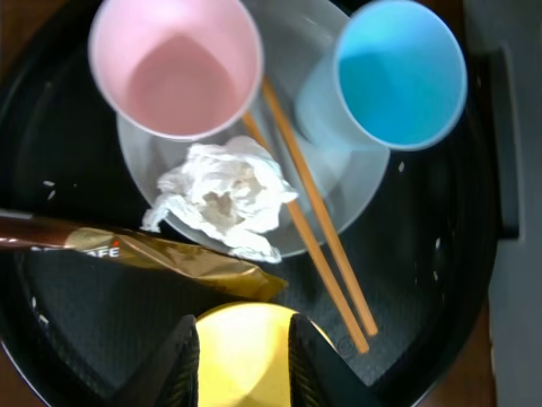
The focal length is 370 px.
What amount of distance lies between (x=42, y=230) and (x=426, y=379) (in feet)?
0.951

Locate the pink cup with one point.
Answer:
(176, 66)

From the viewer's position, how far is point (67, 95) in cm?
23.0

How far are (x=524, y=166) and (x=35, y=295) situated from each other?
13.90 inches

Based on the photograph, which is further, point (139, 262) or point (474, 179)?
point (474, 179)

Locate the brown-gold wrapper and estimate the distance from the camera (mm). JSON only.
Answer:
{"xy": [129, 249], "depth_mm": 220}

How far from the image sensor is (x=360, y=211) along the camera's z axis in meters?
0.263

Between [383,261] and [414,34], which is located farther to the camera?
[383,261]

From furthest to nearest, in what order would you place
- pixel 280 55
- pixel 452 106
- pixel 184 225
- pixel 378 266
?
pixel 378 266 → pixel 280 55 → pixel 184 225 → pixel 452 106

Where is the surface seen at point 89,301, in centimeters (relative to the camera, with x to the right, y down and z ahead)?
(-12.0, 6.5, 23.4)

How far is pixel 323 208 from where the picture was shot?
25.5 cm

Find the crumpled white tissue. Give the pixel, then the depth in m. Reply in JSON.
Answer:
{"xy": [221, 198], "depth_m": 0.233}

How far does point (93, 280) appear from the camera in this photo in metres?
0.234

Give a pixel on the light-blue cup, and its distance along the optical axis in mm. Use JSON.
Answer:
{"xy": [399, 74], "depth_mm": 228}

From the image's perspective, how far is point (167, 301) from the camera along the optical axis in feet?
0.813

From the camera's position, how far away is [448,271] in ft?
0.998

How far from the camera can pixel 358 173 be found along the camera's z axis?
275 millimetres

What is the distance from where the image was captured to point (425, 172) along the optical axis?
299 mm

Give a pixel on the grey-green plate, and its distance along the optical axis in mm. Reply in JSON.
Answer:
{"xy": [359, 180], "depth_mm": 273}

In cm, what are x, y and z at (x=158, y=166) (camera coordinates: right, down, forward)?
(-7.4, -2.4, 23.6)

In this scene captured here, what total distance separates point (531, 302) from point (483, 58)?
0.629 ft

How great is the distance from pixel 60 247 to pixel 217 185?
100mm
